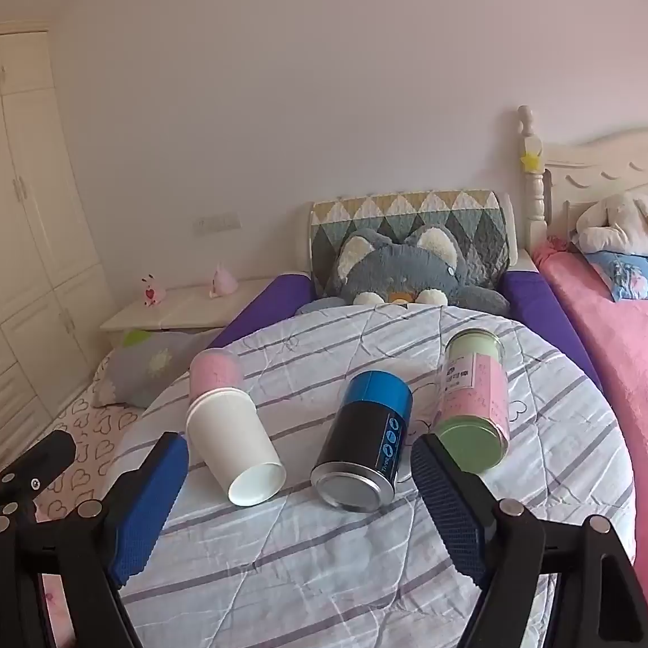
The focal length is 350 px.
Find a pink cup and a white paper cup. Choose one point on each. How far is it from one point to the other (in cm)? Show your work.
Pink cup: pixel (214, 367), depth ≈ 39.0 cm
White paper cup: pixel (224, 430), depth ≈ 28.9 cm
Gap across the image ≈ 5.9 cm
Depth gap = 39.0 - 28.9 = 10.1 cm
Straight-line distance = sqrt(gap across the image^2 + depth gap^2) = sqrt(5.9^2 + 10.1^2) = 11.7 cm
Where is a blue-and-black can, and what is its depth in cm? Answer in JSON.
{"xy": [355, 469], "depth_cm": 22.9}
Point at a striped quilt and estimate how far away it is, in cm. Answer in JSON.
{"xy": [290, 594], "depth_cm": 20.2}
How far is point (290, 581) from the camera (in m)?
0.212
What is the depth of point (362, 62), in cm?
91.5
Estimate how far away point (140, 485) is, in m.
0.083
